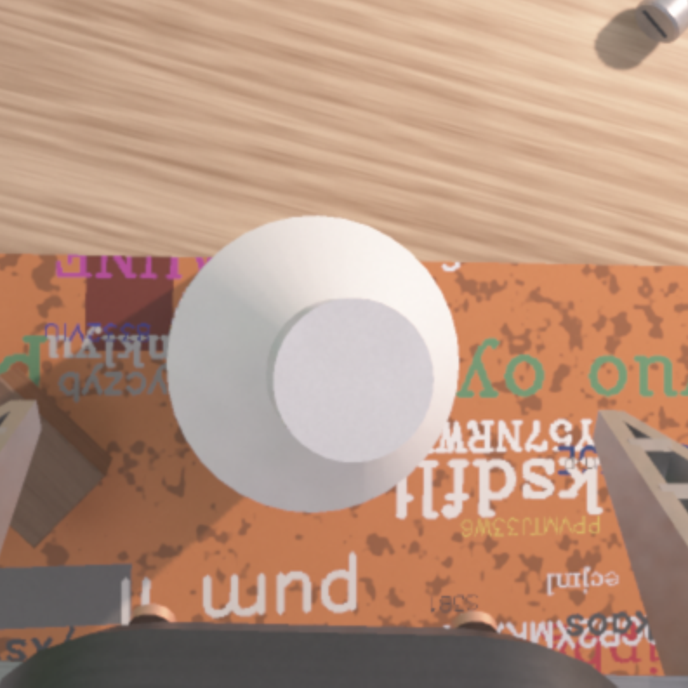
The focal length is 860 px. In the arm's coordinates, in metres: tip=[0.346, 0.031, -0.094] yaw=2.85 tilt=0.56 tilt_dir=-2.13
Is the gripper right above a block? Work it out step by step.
Block: pixel (54, 459)
Going straight down, the gripper lands at: (310, 415)
Error right in the image ≈ -0.059 m
Error up in the image ≈ -0.027 m
Image right, in the arm's axes = (cos(yaw), sin(yaw)) = (cos(2.85), sin(2.85)) = (-0.958, 0.287)
Image up, in the arm's axes = (-sin(yaw), cos(yaw)) = (-0.287, -0.958)
Move = error right × image right + error up × image up = -0.059 × (-0.958, 0.287) + (-0.027) × (-0.287, -0.958) = (0.064, 0.009) m
New position = tip + move = (0.346, 0.031) + (0.064, 0.009) = (0.410, 0.040) m
Distance to move = √(0.064² + 0.009²) = 0.065 m
Lined up (within 0.02 m)? 0.065 ≥ 0.02, so no
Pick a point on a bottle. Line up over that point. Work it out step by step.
Bottle: pixel (317, 363)
Going straight down, the gripper lands at: (310, 415)
Error right in the image ≈ 0.002 m
Error up in the image ≈ 0.009 m
Image right, in the arm's axes = (cos(yaw), sin(yaw)) = (cos(2.85), sin(2.85)) = (-0.958, 0.287)
Image up, in the arm's axes = (-sin(yaw), cos(yaw)) = (-0.287, -0.958)
Move = error right × image right + error up × image up = 0.002 × (-0.958, 0.287) + 0.009 × (-0.287, -0.958) = (-0.004, -0.008) m
New position = tip + move = (0.346, 0.031) + (-0.004, -0.008) = (0.342, 0.023) m
Distance to move = √((-0.004)² + (-0.008)²) = 0.009 m
Lined up before moving (within 0.02 m)? 0.009 < 0.02, so yes
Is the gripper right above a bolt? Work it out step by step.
Bolt: pixel (673, 7)
Going straight down, the gripper lands at: (310, 415)
Error right in the image ≈ 0.148 m
Error up in the image ≈ 0.126 m
Image right, in the arm's axes = (cos(yaw), sin(yaw)) = (cos(2.85), sin(2.85)) = (-0.958, 0.287)
Image up, in the arm's axes = (-sin(yaw), cos(yaw)) = (-0.287, -0.958)
Move = error right × image right + error up × image up = 0.148 × (-0.958, 0.287) + 0.126 × (-0.287, -0.958) = (-0.178, -0.078) m
New position = tip + move = (0.346, 0.031) + (-0.178, -0.078) = (0.168, -0.047) m
Distance to move = √((-0.178)² + (-0.078)²) = 0.194 m
Lined up (within 0.02 m)? 0.194 ≥ 0.02, so no
